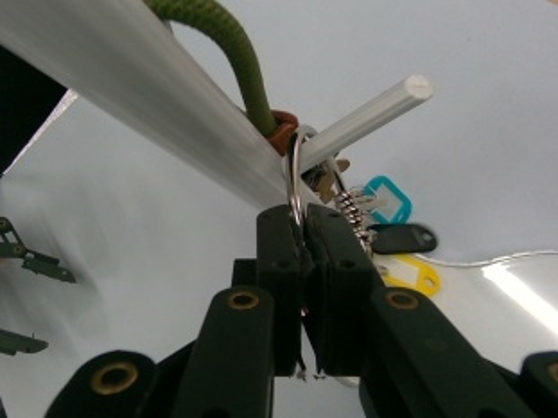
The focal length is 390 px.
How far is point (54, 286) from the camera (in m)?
0.345
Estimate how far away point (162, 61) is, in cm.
6.7
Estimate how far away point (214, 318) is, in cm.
6.6
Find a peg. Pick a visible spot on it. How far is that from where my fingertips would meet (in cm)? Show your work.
Where the fingertips would meet: pixel (295, 237), depth ≈ 11.2 cm
Peg: pixel (374, 112), depth ≈ 9.4 cm
Ahead = object depth − fingertip depth = 9.4 − 11.2 = -1.8 cm
Right of the fingertips ≈ 1.8 cm
Down from the fingertips ≈ -3.1 cm
Total distance = √(ahead² + right² + down²) = √((-1.8)² + 1.8² + (-3.1)²) = 4.0 cm
